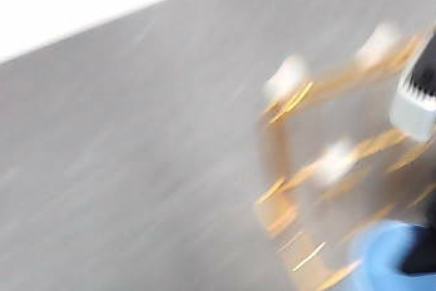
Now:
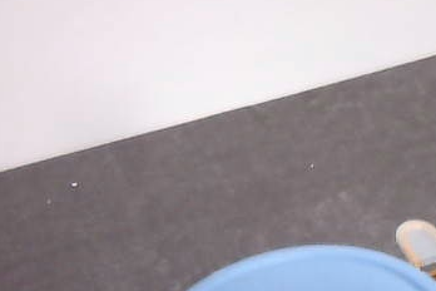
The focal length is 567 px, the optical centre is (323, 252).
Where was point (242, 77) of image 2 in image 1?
out of view
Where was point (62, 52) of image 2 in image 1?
out of view
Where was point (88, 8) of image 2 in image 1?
out of view
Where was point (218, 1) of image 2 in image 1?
out of view
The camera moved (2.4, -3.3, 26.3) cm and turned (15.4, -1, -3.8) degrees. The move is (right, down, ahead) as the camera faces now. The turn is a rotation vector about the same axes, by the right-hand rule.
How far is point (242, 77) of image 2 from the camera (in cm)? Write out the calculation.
Match in image 1: out of view, so can't triangulate
Estimated depth ≈ 60.2 cm
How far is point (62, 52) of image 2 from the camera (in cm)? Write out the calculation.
Match in image 1: out of view, so can't triangulate
Estimated depth ≈ 50.2 cm
